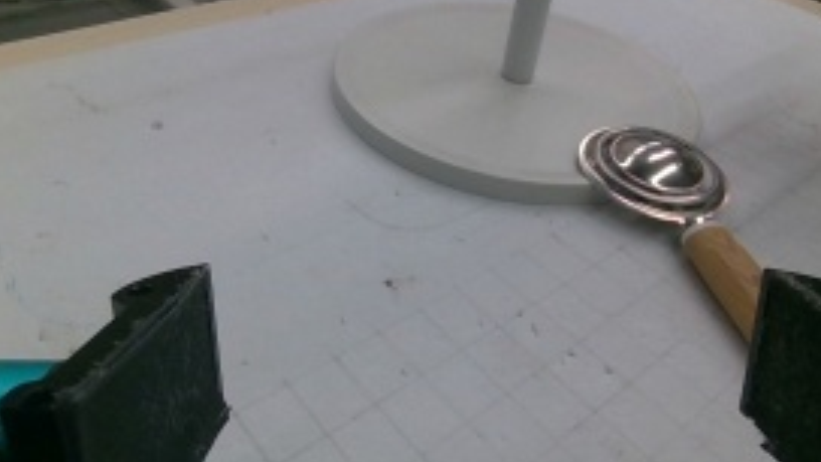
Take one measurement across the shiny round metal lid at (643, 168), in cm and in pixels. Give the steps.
True size ≈ 7.0 cm
Endpoints: (581, 145), (722, 198)
Size in the image = sqrt((722 - 581)^2 + (198 - 145)^2) = 151 px
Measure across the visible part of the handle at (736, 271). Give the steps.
True size ≈ 2.2 cm
Endpoints: (710, 290), (754, 259)
Size in the image = sqrt((754 - 710)^2 + (290 - 259)^2) = 54 px
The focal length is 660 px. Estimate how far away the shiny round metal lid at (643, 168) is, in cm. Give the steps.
Distance from the camera = focal length * true size / size in the image = 660 * 7.0 / 151 = 30.6 cm
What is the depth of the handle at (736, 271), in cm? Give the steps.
Distance from the camera = focal length * true size / size in the image = 660 * 2.2 / 54 = 26.9 cm
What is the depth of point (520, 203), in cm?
30.7
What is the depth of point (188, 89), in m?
0.352
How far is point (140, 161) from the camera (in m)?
0.301
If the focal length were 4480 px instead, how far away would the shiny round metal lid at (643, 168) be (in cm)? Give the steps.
Distance from the camera = focal length * true size / size in the image = 4480 * 7.0 / 151 = 207.7 cm
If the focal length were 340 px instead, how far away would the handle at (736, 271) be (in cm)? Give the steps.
Distance from the camera = focal length * true size / size in the image = 340 * 2.2 / 54 = 13.9 cm
